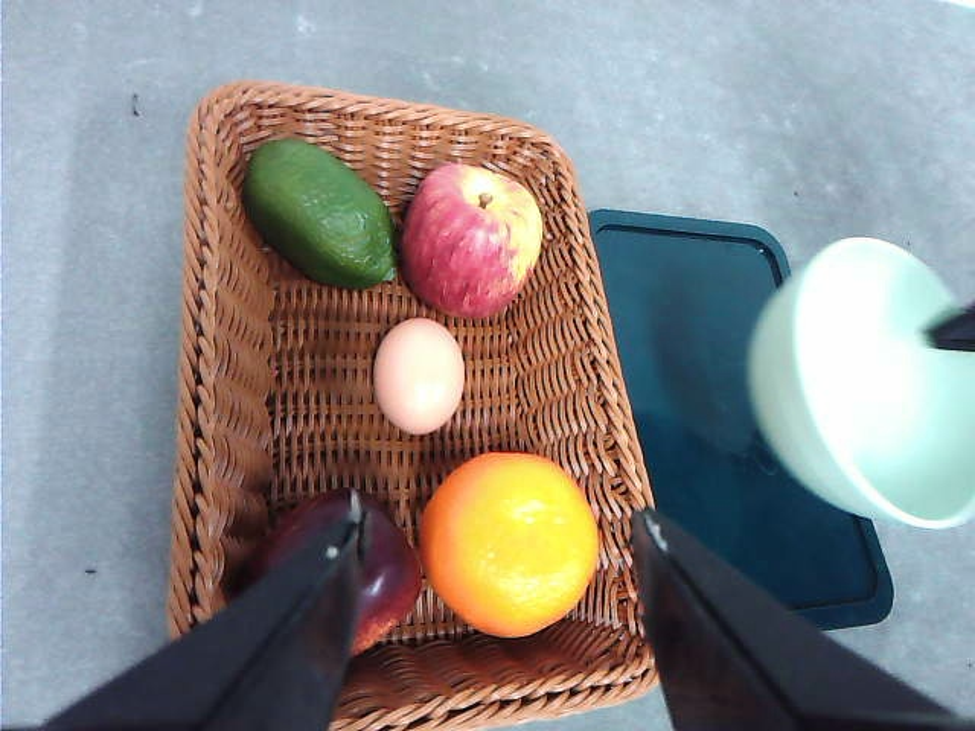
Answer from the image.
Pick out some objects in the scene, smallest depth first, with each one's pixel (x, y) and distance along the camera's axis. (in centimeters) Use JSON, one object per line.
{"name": "orange fruit", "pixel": [509, 541], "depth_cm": 27.9}
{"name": "egg", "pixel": [418, 366], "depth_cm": 32.3}
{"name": "green avocado", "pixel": [305, 203], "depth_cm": 32.5}
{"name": "red apple", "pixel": [471, 236], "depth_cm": 32.7}
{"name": "brown wicker basket", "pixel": [276, 410], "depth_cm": 33.0}
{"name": "dark teal tray", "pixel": [686, 297], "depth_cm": 46.0}

